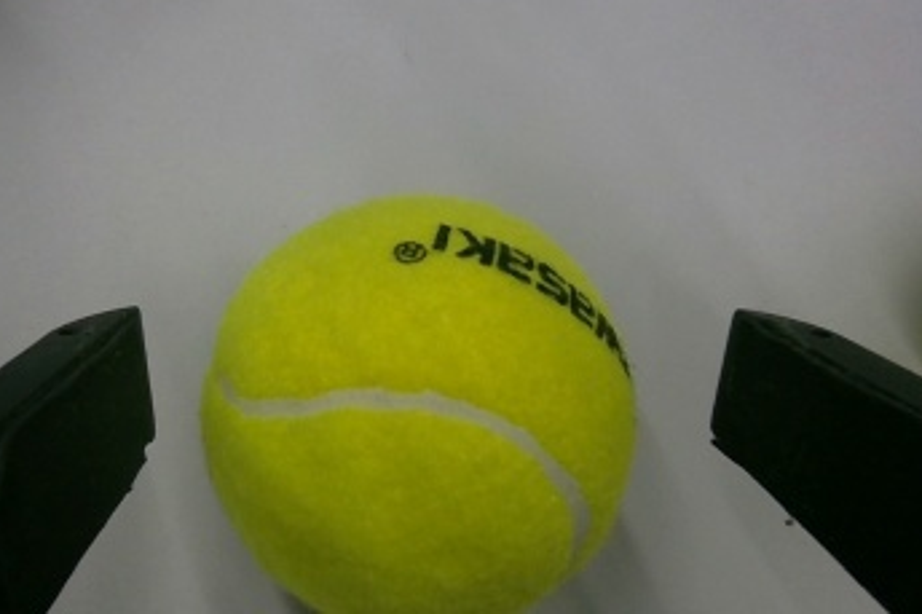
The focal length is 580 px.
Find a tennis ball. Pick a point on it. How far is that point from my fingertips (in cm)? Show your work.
Where the fingertips would meet: at (428, 325), depth ≈ 11.2 cm
Tennis ball: at (419, 414), depth ≈ 6.4 cm
Forward = object depth - fingertip depth = 6.4 - 11.2 = -4.8 cm
Right of the fingertips ≈ -0.5 cm
Down from the fingertips ≈ 0.7 cm
Straight-line distance = √(forward² + right² + down²) = √((-4.8)² + (-0.5)² + 0.7²) = 4.9 cm
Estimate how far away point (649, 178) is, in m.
0.143
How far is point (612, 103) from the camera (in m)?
0.149
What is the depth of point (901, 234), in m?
0.137
